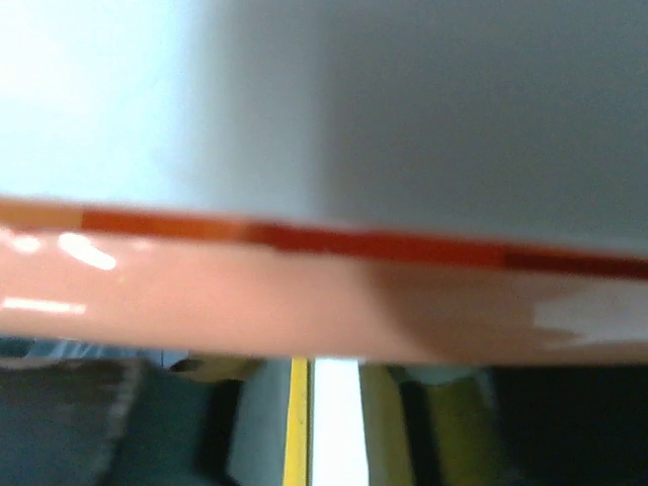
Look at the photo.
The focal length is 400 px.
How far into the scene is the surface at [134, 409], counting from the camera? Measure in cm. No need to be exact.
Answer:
3 cm
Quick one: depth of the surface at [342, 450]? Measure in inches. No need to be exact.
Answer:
13 in
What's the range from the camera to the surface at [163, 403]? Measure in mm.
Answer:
35 mm
